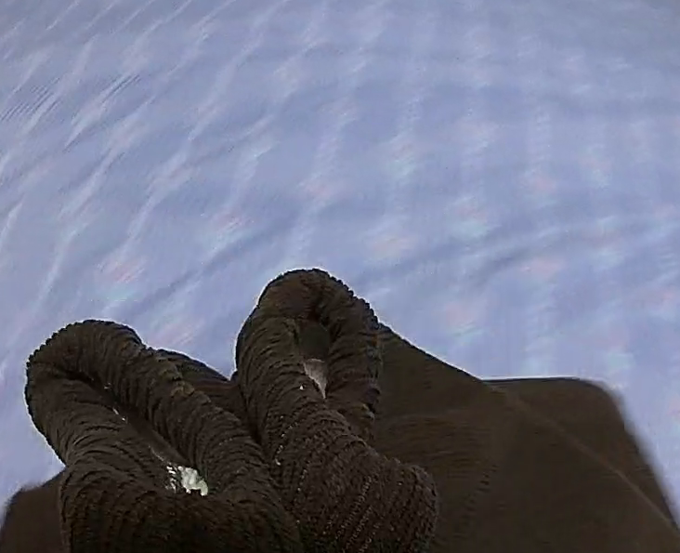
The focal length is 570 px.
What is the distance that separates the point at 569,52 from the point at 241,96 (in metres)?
0.339

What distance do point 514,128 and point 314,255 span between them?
0.674ft

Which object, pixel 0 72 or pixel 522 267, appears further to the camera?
pixel 0 72

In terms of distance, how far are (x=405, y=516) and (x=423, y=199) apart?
306mm

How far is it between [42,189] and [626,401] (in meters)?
0.397

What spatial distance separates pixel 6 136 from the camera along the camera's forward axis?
0.407m

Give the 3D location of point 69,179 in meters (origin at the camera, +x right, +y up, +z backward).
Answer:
(-0.187, 0.073, -0.370)

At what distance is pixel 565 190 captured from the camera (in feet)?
1.271

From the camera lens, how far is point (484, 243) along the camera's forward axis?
0.349m

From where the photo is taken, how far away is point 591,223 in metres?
0.371

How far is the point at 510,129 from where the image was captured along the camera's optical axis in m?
0.425

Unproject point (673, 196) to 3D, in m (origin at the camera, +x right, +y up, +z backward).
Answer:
(0.265, 0.072, -0.404)

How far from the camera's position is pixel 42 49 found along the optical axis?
0.502 m

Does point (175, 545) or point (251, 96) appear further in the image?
point (251, 96)

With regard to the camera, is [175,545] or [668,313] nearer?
[175,545]

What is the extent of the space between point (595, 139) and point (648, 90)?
0.512 feet

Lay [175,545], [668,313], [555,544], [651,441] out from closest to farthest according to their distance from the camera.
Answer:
[175,545] < [555,544] < [651,441] < [668,313]

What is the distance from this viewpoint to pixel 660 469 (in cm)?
26.6

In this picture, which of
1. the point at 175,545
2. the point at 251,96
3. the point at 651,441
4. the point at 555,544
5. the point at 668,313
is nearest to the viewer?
the point at 175,545

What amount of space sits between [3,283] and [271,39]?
0.318 meters

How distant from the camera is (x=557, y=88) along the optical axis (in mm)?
476

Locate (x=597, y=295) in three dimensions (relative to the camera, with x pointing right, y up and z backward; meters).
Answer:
(0.160, -0.007, -0.333)

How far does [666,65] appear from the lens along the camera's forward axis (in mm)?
567
